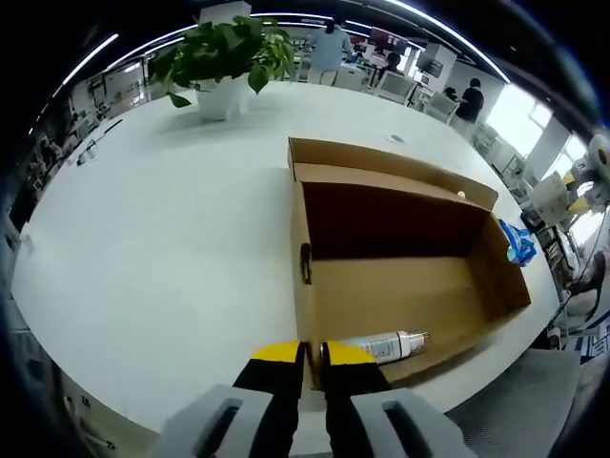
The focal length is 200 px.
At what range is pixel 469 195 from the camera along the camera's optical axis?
0.857ft

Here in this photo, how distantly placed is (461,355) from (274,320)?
0.803 ft

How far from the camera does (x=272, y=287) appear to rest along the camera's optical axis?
20.3cm

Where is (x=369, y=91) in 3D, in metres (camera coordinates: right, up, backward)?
(0.705, 2.035, -1.930)

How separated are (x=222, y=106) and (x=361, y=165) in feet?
1.233

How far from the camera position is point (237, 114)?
1.351 feet

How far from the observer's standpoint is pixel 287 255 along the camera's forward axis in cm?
22.6

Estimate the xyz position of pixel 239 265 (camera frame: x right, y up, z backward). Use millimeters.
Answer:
(-82, -18, -210)

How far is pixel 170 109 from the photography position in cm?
46.5

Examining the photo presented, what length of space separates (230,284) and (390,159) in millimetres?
312

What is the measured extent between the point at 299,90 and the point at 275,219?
717mm

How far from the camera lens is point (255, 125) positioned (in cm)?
39.3

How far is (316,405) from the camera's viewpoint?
0.146 meters

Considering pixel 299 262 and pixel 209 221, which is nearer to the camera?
pixel 299 262

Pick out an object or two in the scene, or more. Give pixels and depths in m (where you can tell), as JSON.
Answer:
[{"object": "white spray bottle", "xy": [382, 346], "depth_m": 0.155}, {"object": "packet", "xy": [551, 197]}, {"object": "potted plant", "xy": [223, 57]}, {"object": "open brown shoe box", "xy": [390, 181]}]

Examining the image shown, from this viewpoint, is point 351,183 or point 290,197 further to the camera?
point 290,197

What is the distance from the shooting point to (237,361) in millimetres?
158

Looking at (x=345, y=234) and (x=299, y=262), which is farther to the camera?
(x=345, y=234)
